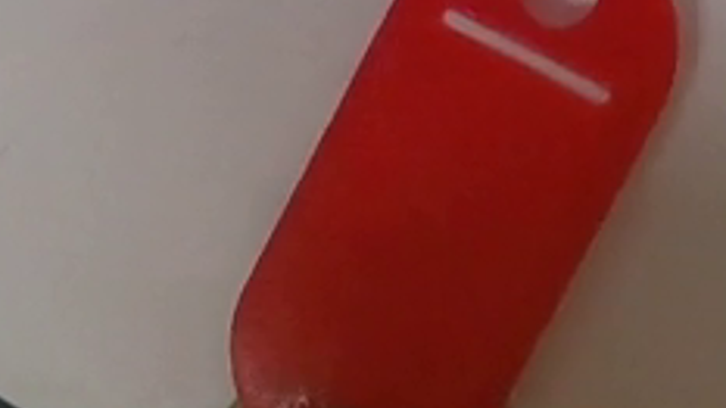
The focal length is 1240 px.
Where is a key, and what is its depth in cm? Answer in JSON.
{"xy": [468, 163], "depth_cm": 9.5}
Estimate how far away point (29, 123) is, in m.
0.108
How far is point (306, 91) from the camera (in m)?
0.102
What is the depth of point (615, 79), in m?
0.094
